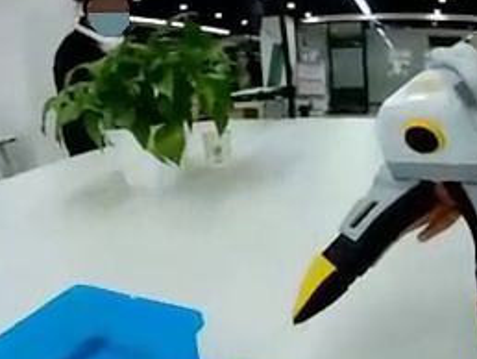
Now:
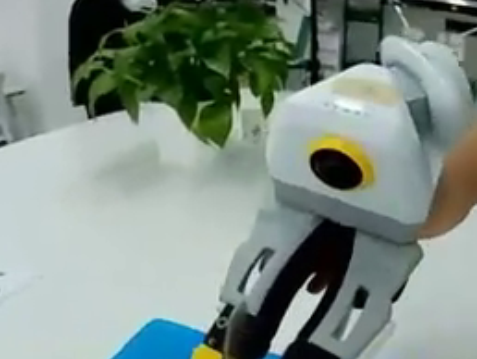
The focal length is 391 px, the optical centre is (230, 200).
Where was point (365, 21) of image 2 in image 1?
[348, 47]
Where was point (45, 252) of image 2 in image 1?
[14, 259]
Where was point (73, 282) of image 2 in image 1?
[33, 278]
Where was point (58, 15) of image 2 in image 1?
[43, 63]
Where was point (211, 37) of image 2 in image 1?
[159, 64]
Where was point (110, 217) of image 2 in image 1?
[74, 230]
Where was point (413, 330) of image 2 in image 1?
hidden
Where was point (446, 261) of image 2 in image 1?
hidden
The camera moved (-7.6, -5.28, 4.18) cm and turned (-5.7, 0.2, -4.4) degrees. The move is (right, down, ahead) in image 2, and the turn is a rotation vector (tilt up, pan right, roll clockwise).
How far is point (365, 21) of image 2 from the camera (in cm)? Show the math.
Match in image 1: (348, 47)
Lens distortion: too large to triangulate
Depth by eye ≈ 491.1 cm
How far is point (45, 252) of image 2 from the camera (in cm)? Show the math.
Match in image 1: (14, 259)
Lens distortion: too large to triangulate
Depth by eye ≈ 43.2 cm
